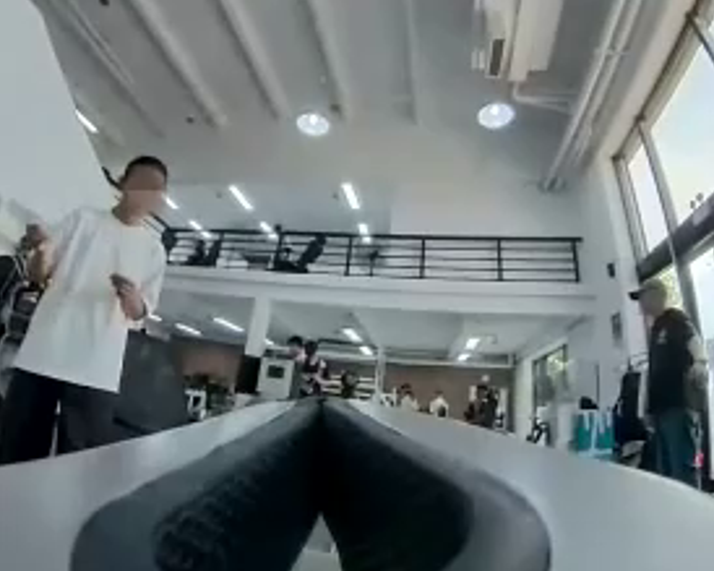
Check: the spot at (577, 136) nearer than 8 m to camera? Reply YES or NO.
YES
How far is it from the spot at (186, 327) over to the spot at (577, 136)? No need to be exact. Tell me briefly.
Just about 7.8 m.
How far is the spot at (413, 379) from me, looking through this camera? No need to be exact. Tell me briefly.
7.1 m, roughly.
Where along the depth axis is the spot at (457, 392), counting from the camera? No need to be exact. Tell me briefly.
Roughly 6.9 m from the viewpoint.
